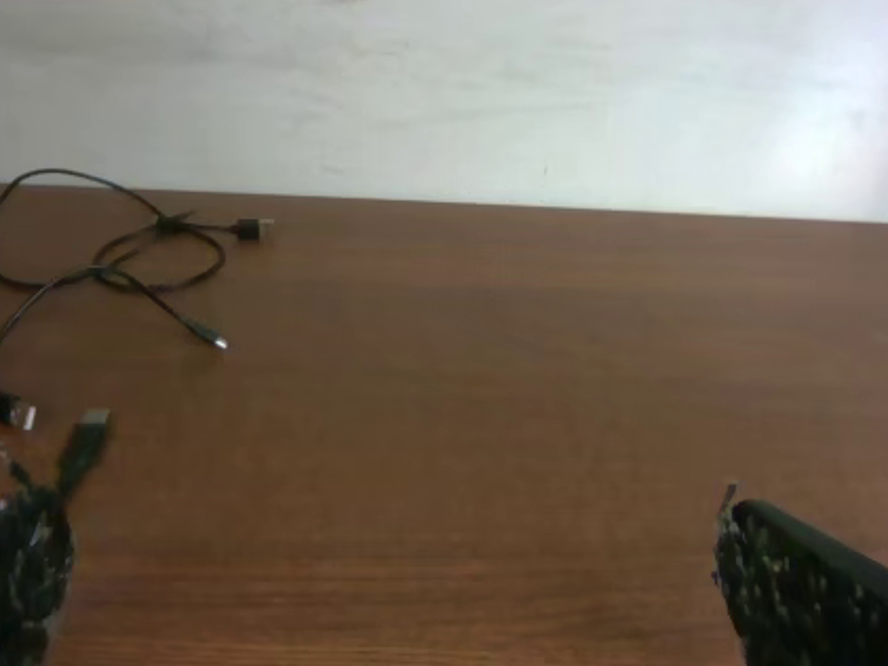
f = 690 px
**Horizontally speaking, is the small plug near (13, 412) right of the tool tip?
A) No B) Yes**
A

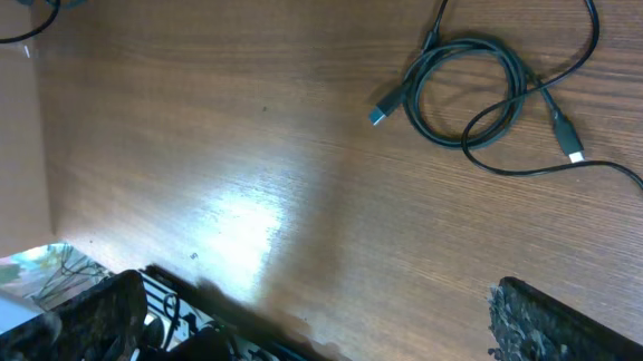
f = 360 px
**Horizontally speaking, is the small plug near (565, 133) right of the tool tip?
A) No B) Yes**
B

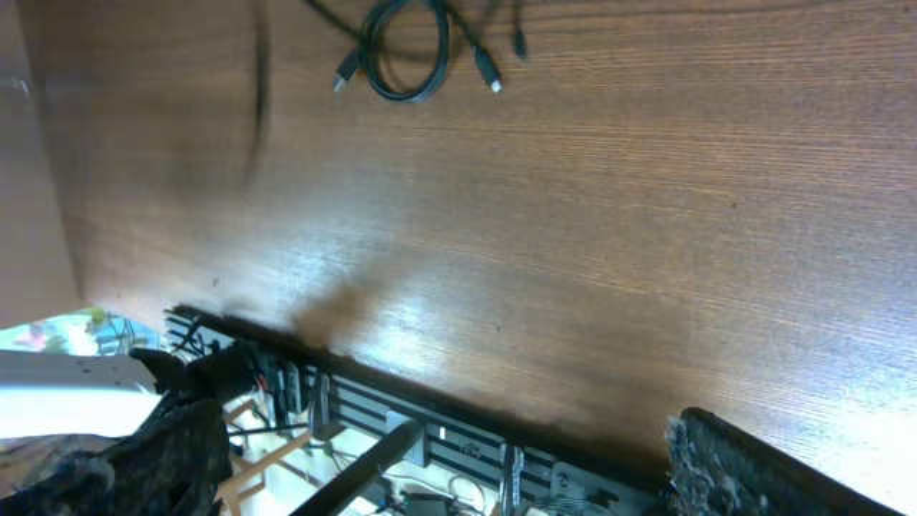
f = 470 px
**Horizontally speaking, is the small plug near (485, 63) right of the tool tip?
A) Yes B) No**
A

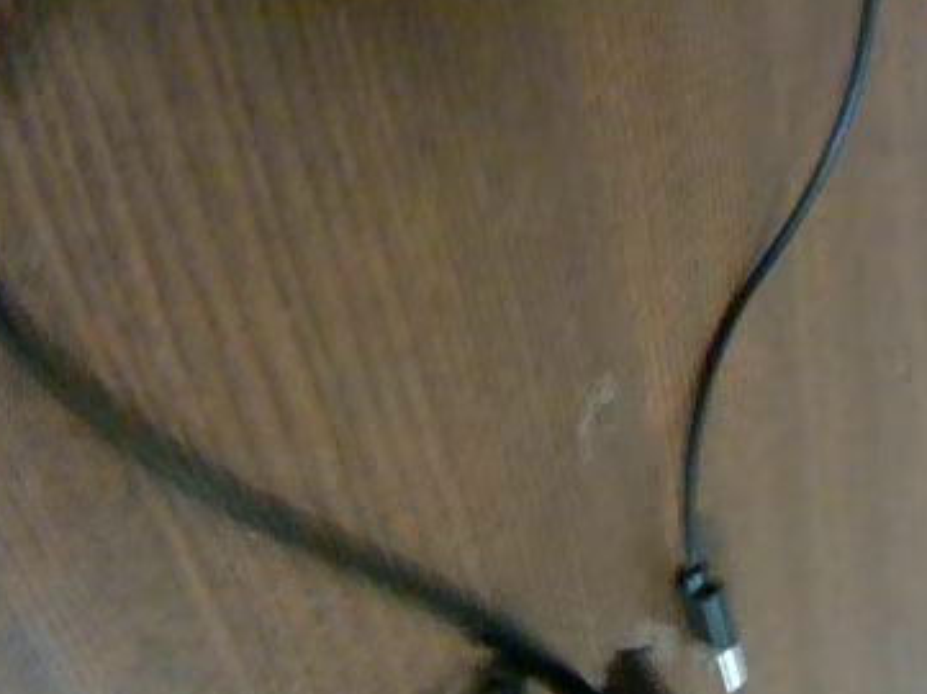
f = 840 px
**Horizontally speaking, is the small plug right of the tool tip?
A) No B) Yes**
B

